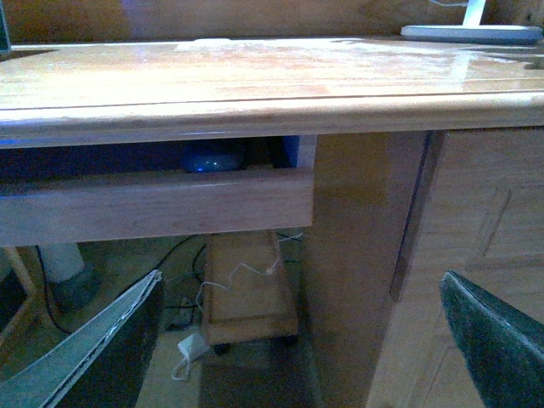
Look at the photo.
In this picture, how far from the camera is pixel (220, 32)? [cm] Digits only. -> 72.2
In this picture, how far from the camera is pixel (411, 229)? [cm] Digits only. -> 33.4
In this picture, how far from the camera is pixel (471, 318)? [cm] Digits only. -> 8.7
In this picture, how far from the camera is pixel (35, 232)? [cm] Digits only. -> 26.3
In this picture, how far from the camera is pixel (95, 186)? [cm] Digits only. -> 25.7
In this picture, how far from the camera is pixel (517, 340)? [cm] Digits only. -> 7.3
